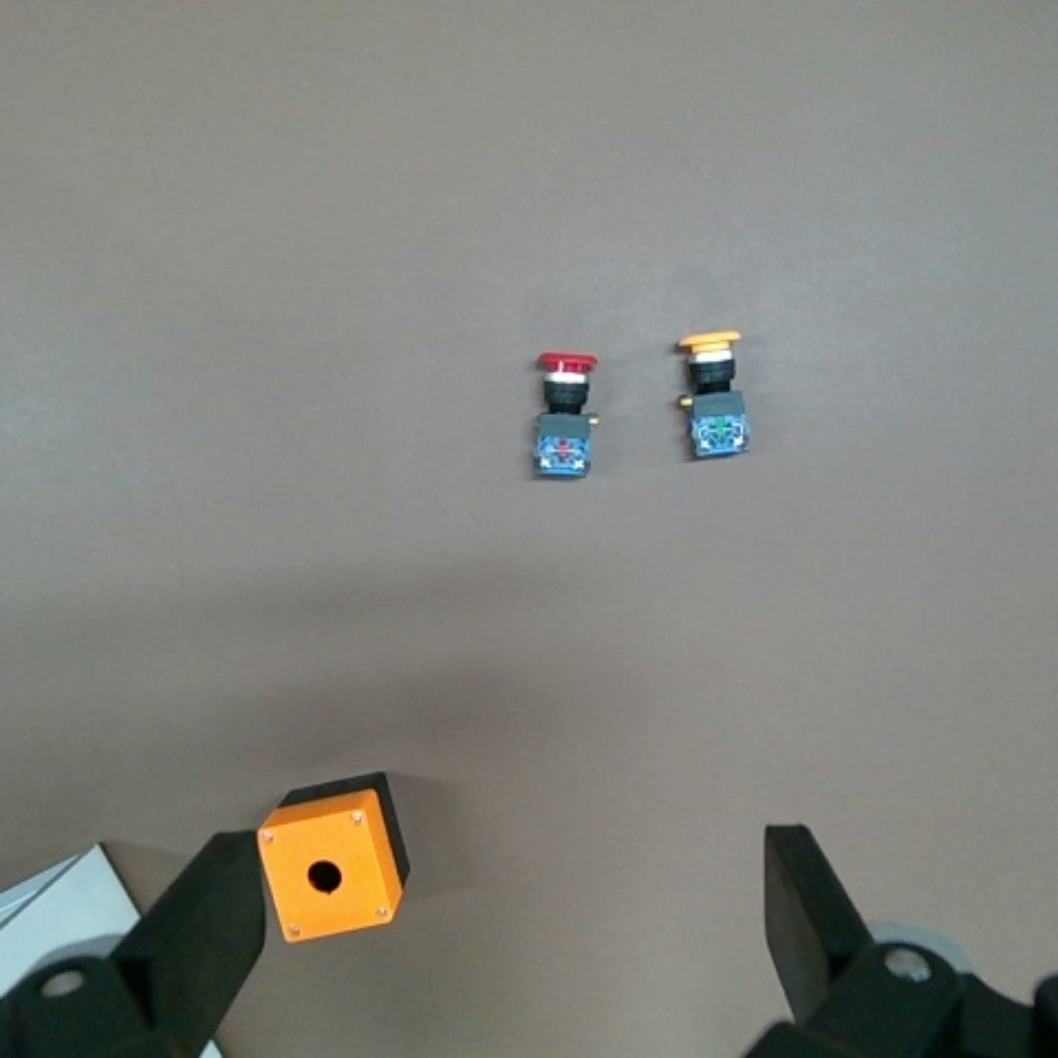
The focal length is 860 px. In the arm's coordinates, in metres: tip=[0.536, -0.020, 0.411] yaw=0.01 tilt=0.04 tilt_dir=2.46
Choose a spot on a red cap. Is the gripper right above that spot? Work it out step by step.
Red cap: pixel (560, 362)
Going straight down, the gripper lands at: (567, 566)
Error right in the picture ≈ -0.002 m
Error up in the picture ≈ 0.132 m
Picture right, in the arm's axes = (cos(yaw), sin(yaw)) = (cos(0.01), sin(0.01)) = (1.000, 0.010)
Picture up, in the arm's axes = (-sin(yaw), cos(yaw)) = (-0.010, 1.000)
Move = error right × picture right + error up × picture up = -0.002 × (1.000, 0.010) + 0.132 × (-0.010, 1.000) = (-0.003, 0.132) m
New position = tip + move = (0.536, -0.020) + (-0.003, 0.132) = (0.533, 0.112) m
Distance to move = √((-0.003)² + 0.132²) = 0.132 m
Lined up (within 0.02 m)? 0.132 ≥ 0.02, so no
